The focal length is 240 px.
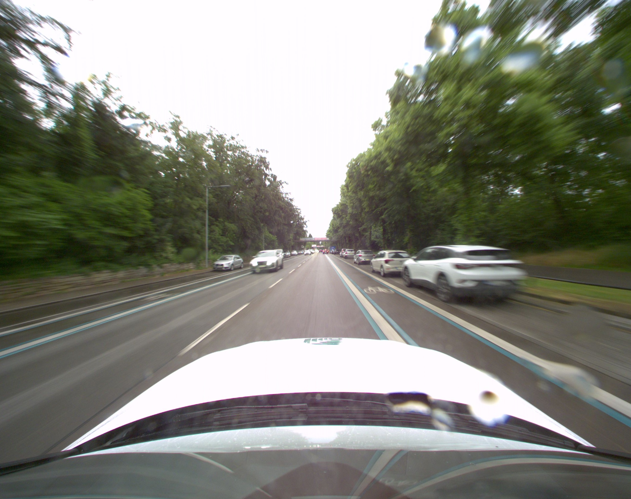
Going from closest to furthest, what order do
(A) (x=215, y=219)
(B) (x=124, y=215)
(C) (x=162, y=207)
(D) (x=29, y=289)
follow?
(D) (x=29, y=289), (B) (x=124, y=215), (C) (x=162, y=207), (A) (x=215, y=219)

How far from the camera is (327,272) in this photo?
1525 centimetres

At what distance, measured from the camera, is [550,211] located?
1495 centimetres

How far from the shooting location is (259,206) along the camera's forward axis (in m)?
39.6

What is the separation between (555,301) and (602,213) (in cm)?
1265

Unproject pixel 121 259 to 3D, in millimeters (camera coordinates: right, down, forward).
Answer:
(-12415, 700, 14785)

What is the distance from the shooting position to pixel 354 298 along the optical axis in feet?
23.8

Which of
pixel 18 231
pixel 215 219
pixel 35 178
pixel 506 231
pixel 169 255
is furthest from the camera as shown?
pixel 215 219

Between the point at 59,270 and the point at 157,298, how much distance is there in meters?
6.50

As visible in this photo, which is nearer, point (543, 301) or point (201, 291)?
point (543, 301)

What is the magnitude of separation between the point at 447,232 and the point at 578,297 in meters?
19.9

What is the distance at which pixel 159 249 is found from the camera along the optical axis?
18.5 meters

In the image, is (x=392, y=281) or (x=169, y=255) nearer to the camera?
(x=392, y=281)

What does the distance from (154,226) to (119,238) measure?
4914 millimetres

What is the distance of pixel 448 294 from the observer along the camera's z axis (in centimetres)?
654

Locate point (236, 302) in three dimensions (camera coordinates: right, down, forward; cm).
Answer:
(-248, 160, 703)

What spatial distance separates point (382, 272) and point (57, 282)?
1549 centimetres

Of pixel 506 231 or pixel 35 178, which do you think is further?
pixel 506 231

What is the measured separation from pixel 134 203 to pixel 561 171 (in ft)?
75.2

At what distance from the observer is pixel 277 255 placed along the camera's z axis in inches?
733

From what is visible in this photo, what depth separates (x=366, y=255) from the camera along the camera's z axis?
893 inches

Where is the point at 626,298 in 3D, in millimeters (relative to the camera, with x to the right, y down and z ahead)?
(6743, 1100, 5192)

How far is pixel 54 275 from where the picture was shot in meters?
10.6
